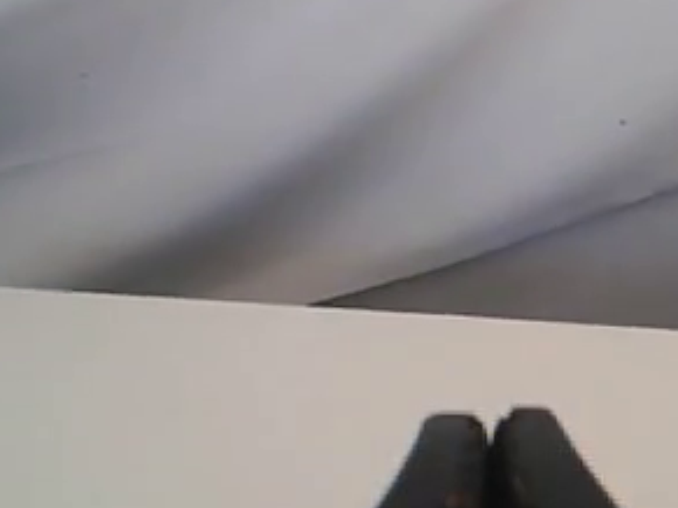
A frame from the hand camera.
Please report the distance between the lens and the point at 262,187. Depth: 94 centimeters.
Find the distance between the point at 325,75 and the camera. 90 centimeters, roughly.
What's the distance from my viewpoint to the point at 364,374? Maybe 64 centimeters.
